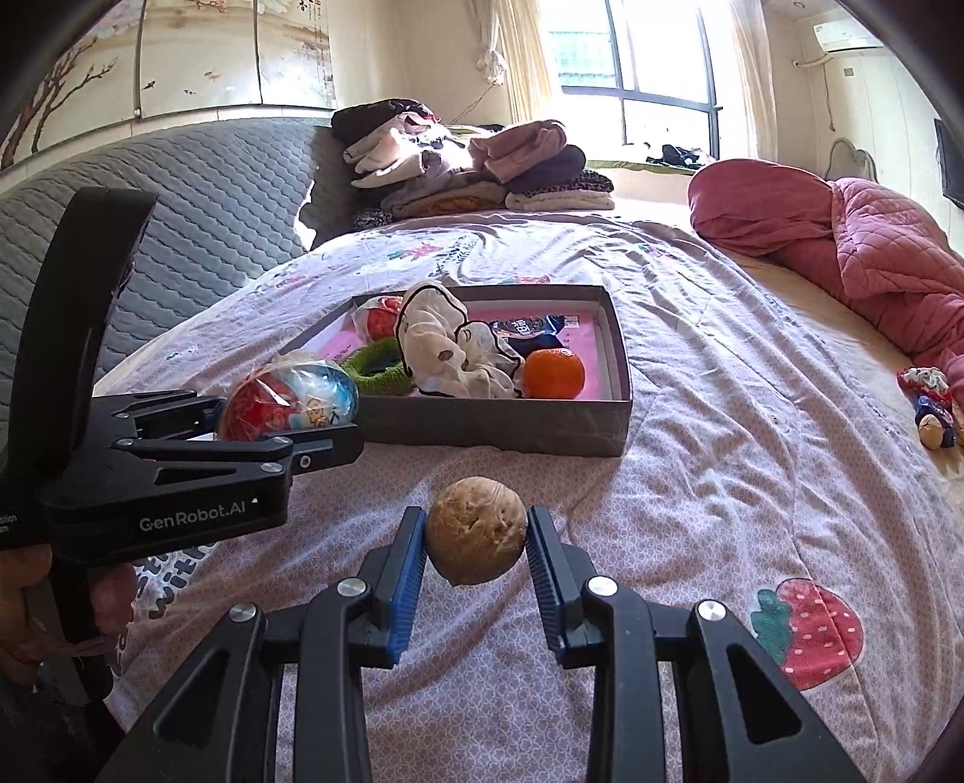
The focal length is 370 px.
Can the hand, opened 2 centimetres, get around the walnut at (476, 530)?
No
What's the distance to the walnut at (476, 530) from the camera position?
~10.3 centimetres
